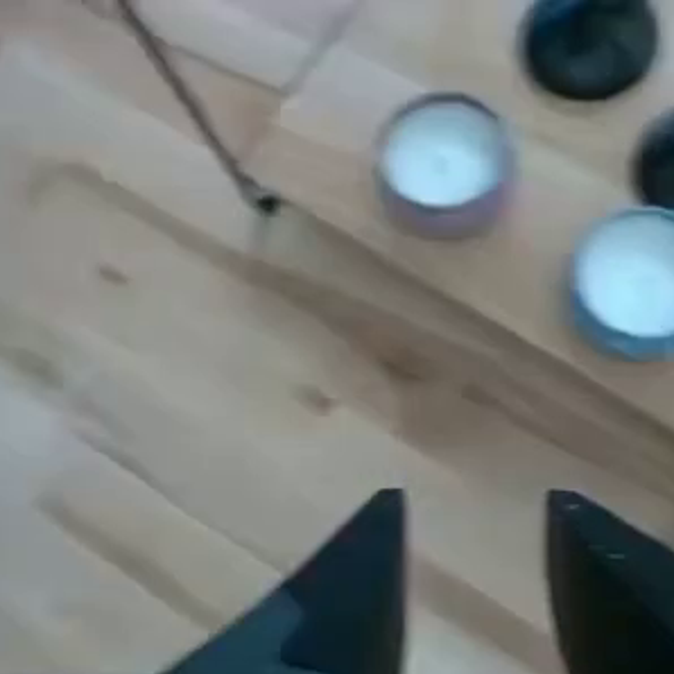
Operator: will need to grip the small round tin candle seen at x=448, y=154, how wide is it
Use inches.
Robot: 2.5 in
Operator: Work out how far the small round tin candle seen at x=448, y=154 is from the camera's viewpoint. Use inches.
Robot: 13.4 in
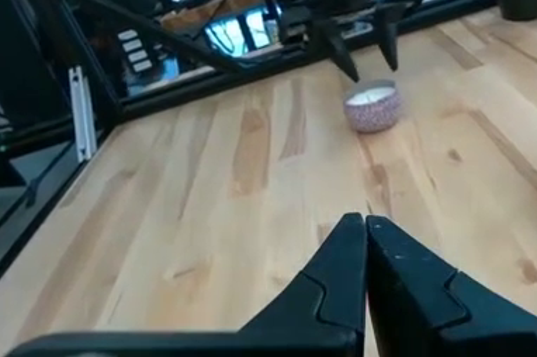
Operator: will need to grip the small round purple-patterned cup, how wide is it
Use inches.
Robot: 2.2 in
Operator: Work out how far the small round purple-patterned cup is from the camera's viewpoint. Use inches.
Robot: 18.3 in
